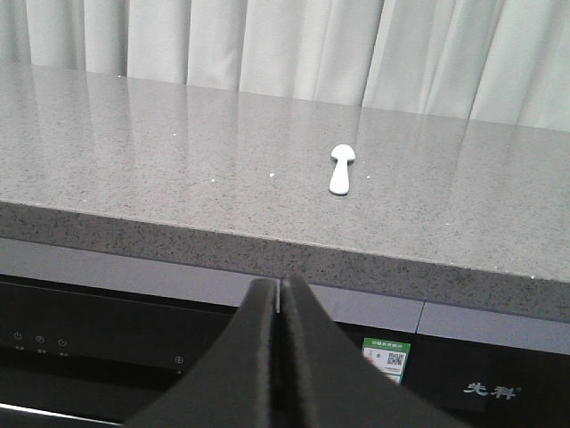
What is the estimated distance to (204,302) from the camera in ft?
1.435

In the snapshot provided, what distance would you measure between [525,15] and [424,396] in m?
0.759

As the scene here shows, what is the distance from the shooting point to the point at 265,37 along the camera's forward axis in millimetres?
941

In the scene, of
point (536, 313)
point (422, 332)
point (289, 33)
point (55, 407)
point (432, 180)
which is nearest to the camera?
point (536, 313)

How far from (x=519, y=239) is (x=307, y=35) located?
65.5cm

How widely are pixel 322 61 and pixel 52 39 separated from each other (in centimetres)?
61.9

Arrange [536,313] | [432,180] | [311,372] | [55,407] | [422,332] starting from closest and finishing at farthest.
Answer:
[311,372] → [536,313] → [422,332] → [55,407] → [432,180]

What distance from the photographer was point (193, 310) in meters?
0.443

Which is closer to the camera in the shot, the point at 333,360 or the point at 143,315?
the point at 333,360

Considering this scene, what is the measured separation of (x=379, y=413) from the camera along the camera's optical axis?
0.202 ft

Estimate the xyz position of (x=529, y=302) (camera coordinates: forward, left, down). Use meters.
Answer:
(0.386, -0.221, 0.093)

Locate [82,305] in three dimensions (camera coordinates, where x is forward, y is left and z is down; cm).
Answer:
(45.3, 19.2, 11.1)

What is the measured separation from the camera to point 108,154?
54.3 centimetres

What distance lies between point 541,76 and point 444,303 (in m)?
0.739

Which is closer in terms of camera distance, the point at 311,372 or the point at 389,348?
the point at 311,372

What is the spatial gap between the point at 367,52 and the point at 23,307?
77.5 cm

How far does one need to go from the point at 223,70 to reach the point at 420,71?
16.62 inches

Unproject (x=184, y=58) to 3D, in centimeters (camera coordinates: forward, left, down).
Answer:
(98.3, 19.4, -30.2)

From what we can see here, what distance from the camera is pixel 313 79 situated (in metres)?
0.968

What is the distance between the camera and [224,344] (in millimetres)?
84

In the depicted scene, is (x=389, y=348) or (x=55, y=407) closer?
(x=389, y=348)

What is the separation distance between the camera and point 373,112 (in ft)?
3.031

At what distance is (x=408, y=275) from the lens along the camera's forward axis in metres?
0.389
